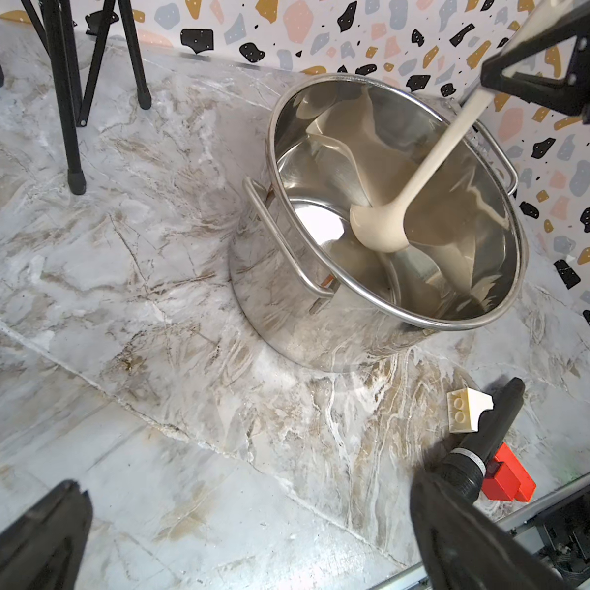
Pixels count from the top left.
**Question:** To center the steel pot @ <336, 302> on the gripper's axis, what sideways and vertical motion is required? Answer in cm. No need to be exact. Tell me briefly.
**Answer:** Shift 7cm to the right and 2cm down.

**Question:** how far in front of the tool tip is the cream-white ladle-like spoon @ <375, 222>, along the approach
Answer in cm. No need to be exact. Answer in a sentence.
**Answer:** Along the tool axis, the cream-white ladle-like spoon @ <375, 222> sits beyond the tool tip by 36cm.

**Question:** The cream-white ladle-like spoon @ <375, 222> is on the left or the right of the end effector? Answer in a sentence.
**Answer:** Aligning the TCP with the cream-white ladle-like spoon @ <375, 222> requires a shift to the right.

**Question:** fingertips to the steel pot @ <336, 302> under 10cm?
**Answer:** no

